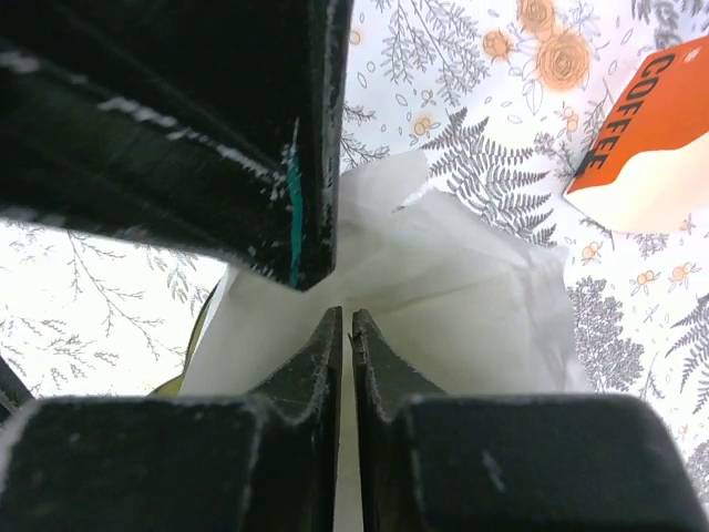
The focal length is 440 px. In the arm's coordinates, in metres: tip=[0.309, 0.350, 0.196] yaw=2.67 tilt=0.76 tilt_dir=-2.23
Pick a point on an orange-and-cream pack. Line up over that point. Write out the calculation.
Orange-and-cream pack: pixel (654, 133)
Where the gripper would land: (306, 259)
Offset right in the image ~ 0.226 m
Offset up in the image ~ 0.085 m
Image right, in the arm's axes = (cos(yaw), sin(yaw)) = (cos(2.67), sin(2.67)) = (-0.891, 0.454)
Image up, in the arm's axes = (-sin(yaw), cos(yaw)) = (-0.454, -0.891)
Move = offset right * image right + offset up * image up = 0.226 * (-0.891, 0.454) + 0.085 * (-0.454, -0.891) = (-0.240, 0.027) m
Goal = tip + move = (0.309, 0.350) + (-0.240, 0.027) = (0.069, 0.377) m
Length of the move = sqrt((-0.240)**2 + 0.027**2) = 0.242 m
Lined up already (within 0.02 m)? 0.242 >= 0.02, so no
